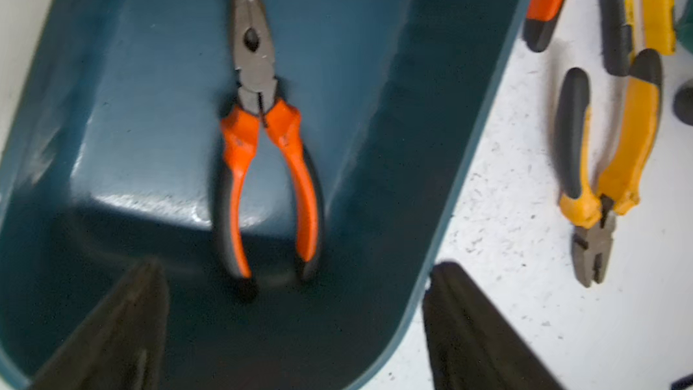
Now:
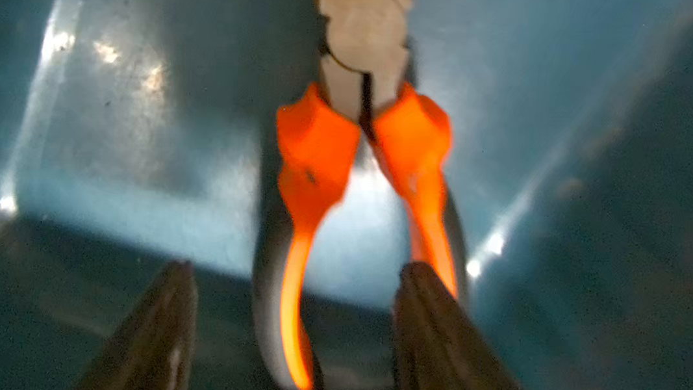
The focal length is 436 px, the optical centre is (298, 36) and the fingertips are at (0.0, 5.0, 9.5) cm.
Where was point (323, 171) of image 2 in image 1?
[244, 141]
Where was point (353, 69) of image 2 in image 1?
[253, 91]
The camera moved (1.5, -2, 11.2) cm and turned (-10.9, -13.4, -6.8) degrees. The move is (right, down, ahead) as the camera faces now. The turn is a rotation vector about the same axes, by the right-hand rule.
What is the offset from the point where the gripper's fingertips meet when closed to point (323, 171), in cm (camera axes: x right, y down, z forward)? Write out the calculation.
In image 1: (244, 141)
Lens distortion: small
Corrected for the turn = (244, 141) rotated by (10.9, 13.4, 6.8) degrees = (340, 55)
Shift in y = 55 - 171 = -116 px
Pixels from centre = 55 - 36 = 19 px
Depth = (focal length * move down - pixels from centre * move ahead) / shift = (436 * (-2) - 19 * 11.2) / (-116) = (-872 - 212.8) / (-116) = -1084.8 / (-116) = 9.4 cm
Right of the camera ~ 0.5 cm
Down from the camera ~ 2.7 cm
From the fingertips = (right, down, depth) - fingertips = (0.5, 2.7, 9.4) - (0.0, 5.0, 9.5) = (0.5, -2.3, -0.1) cm
Between the fingers? no
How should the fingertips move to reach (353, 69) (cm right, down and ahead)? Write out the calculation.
In image 1: (253, 91)
Lens distortion: small
Corrected for the turn = (253, 91) rotated by (10.9, 13.4, 6.8) degrees = (354, 8)
Shift in y = 8 - 69 = -61 px
Pixels from centre = 8 - 36 = -28 px
Depth = (focal length * move down - pixels from centre * move ahead) / shift = (436 * (-2) - (-28) * 11.2) / (-61) = (-872 - (-313.6)) / (-61) = -558.4 / (-61) = 9.2 cm
Right of the camera = (x - centre x) * depth / focal length = (353 - 298) * 9.2 / 436 = 1.2 cm
Down from the camera = (y - centre y) * depth / focal length = (69 - 36) * 9.2 / 436 = 0.7 cm
From the fingertips = (right, down, depth) - fingertips = (1.2, 0.7, 9.2) - (0.0, 5.0, 9.5) = (1.2, -4.3, -0.3) cm
Between the fingers? no
